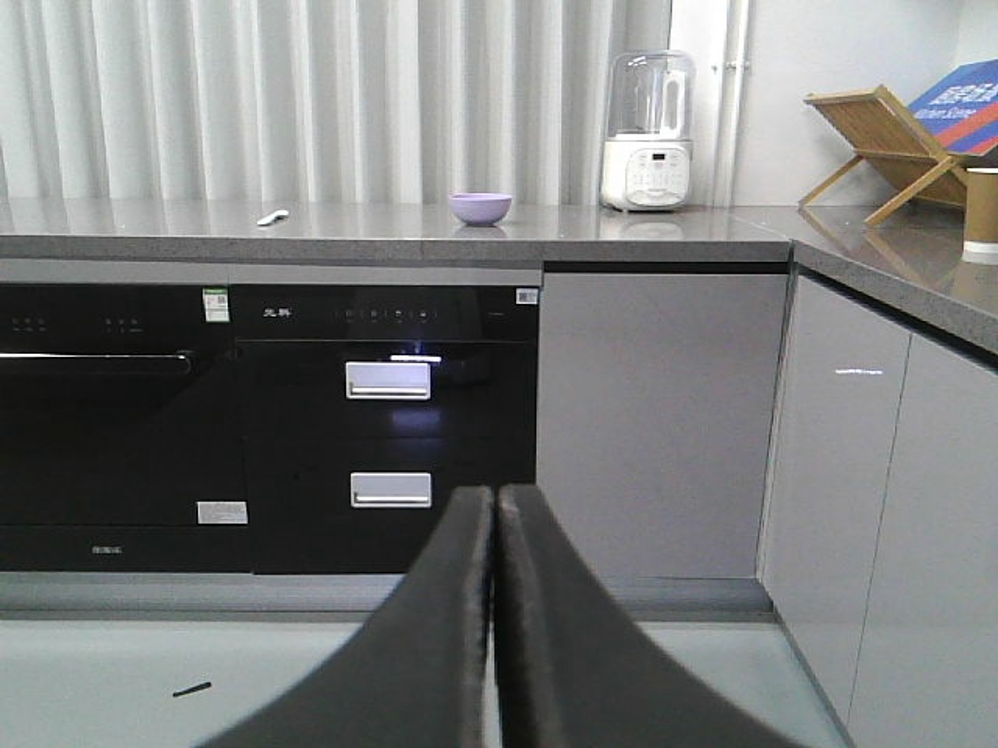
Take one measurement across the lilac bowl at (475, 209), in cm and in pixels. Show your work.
Physical size ~ 11.9 cm
Edges: (451, 209), (507, 209)
Apparent size = 507 - 451 = 56 px
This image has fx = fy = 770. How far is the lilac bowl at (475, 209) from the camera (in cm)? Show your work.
Distance from the camera = focal length * physical size / apparent size = 770 * 11.9 / 56 = 163.6 cm
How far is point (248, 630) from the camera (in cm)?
163.2
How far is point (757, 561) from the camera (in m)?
1.586
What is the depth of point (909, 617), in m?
1.020
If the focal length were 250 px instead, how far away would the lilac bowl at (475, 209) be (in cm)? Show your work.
Distance from the camera = focal length * physical size / apparent size = 250 * 11.9 / 56 = 53.1 cm
